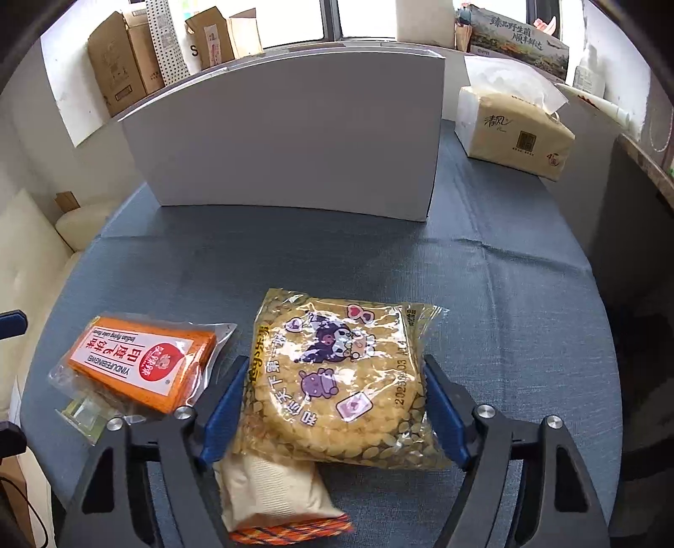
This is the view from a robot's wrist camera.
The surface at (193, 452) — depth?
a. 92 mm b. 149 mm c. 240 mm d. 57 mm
d
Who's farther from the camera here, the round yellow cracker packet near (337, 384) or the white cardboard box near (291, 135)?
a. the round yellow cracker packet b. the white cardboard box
b
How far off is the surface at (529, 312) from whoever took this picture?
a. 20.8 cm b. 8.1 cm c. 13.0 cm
c
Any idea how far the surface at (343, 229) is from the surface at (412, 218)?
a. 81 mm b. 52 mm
b
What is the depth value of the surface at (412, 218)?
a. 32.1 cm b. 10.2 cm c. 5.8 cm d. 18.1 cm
d
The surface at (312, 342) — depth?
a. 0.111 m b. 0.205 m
a
